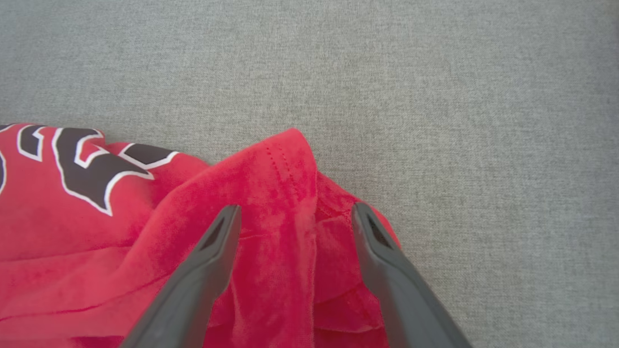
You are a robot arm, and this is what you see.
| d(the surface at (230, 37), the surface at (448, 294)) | 7.6 in |
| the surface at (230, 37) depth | 7.2 in |
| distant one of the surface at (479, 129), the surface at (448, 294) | the surface at (479, 129) |
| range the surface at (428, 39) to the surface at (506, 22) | 1.9 in |
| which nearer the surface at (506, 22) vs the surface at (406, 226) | the surface at (406, 226) |
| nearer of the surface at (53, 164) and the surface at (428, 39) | the surface at (53, 164) |
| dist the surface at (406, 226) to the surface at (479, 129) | 2.6 in |
